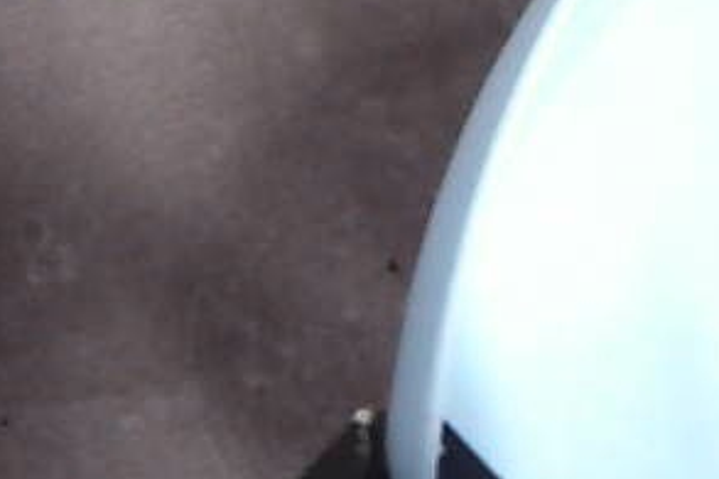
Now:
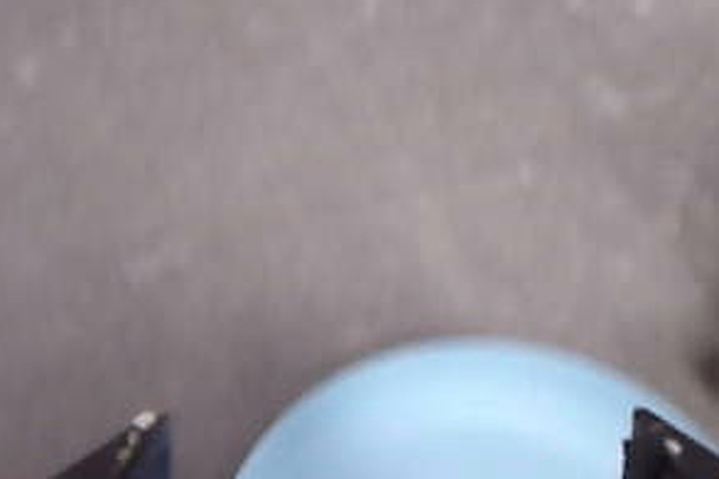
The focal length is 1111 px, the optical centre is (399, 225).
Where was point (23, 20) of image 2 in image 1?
out of view
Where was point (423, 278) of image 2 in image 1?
out of view
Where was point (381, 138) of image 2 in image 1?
out of view
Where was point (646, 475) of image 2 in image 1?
on the gripper
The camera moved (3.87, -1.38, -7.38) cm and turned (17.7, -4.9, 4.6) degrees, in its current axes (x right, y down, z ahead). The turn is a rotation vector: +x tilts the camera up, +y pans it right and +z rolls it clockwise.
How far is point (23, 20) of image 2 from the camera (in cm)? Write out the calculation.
Same point in image 1: out of view, so can't triangulate
Depth by eye ≈ 57.0 cm
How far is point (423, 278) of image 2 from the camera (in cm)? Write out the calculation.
Same point in image 1: out of view, so can't triangulate
Depth by eye ≈ 49.2 cm
